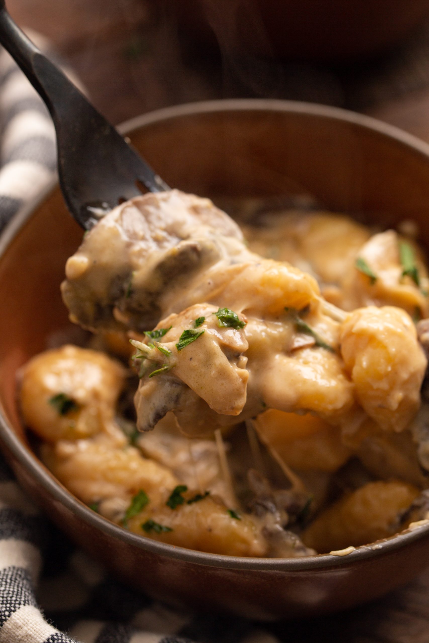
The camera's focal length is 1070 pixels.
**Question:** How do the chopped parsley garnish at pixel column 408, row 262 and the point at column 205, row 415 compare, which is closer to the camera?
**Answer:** point at column 205, row 415

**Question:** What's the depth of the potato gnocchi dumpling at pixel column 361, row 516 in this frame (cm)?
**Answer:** 24.9

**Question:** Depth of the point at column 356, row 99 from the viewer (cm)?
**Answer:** 36.8

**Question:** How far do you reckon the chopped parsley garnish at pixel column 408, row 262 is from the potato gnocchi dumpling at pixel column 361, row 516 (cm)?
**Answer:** 7.9

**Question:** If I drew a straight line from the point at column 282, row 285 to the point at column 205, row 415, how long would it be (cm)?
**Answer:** 3.3

